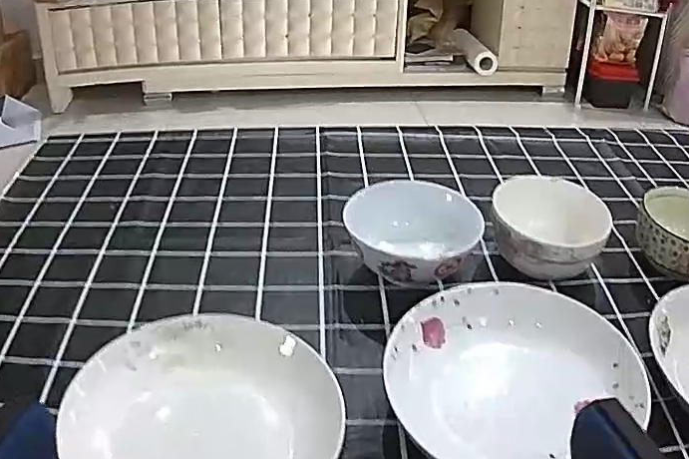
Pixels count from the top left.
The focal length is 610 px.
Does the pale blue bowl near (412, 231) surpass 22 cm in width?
no
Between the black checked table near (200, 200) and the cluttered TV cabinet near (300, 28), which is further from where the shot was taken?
cluttered TV cabinet
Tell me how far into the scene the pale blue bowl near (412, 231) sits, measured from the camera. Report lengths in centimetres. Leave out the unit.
50.8
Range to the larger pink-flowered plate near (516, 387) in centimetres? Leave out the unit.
38.8
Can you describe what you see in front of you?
Several white and patterned bowls and dishes are set out on a dark checked surface, with a cream cabinet and a small rack in the background.
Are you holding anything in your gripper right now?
No, my gripper doesn't appear to be holding anything.
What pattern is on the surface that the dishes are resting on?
It has a grid of white lines on a black background.
